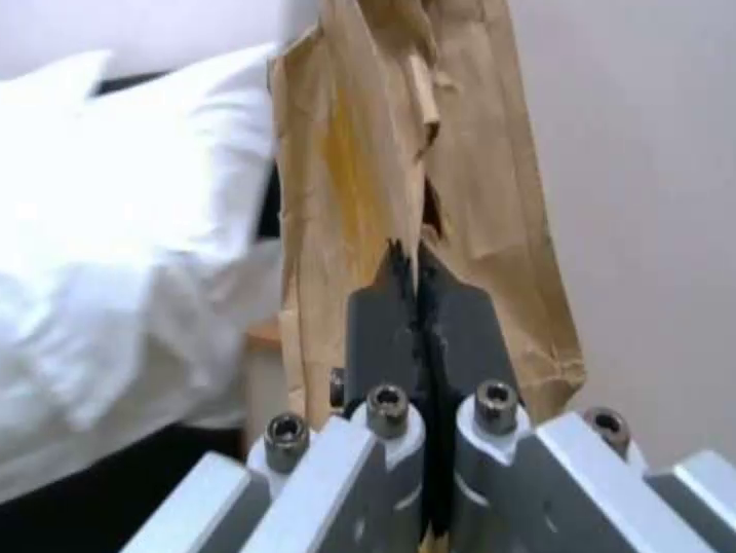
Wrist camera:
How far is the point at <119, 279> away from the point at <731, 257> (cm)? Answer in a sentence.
The point at <731, 257> lies at a distance from the point at <119, 279> of about 88.9 cm.
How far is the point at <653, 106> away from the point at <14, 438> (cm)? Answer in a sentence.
The point at <14, 438> lies at a distance from the point at <653, 106> of about 97.8 cm.
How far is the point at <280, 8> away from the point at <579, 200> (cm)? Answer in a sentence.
The point at <579, 200> lies at a distance from the point at <280, 8> of about 74.7 cm.
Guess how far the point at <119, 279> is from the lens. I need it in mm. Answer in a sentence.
In camera coordinates, the point at <119, 279> has a depth of 628 mm.
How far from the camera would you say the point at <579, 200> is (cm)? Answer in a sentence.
Seen from the camera, the point at <579, 200> lies at a depth of 88.8 cm.
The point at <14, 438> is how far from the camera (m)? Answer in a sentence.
The point at <14, 438> appears at a camera distance of 0.575 m.
